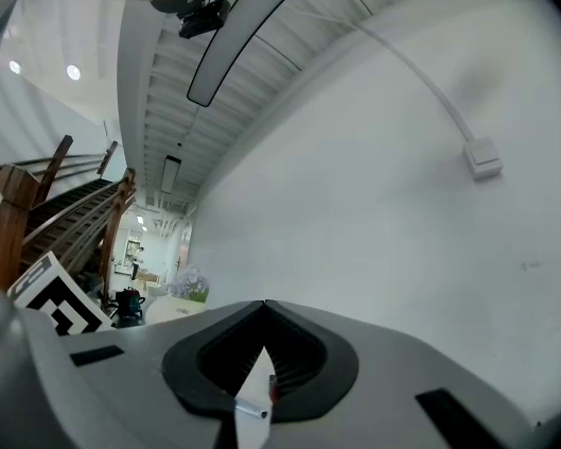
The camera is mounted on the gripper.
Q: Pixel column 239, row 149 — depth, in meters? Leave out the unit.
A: 1.59
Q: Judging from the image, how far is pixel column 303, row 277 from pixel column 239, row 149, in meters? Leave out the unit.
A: 1.51
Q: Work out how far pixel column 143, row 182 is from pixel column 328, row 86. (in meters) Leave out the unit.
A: 3.36
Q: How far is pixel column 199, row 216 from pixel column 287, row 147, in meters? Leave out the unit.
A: 1.82
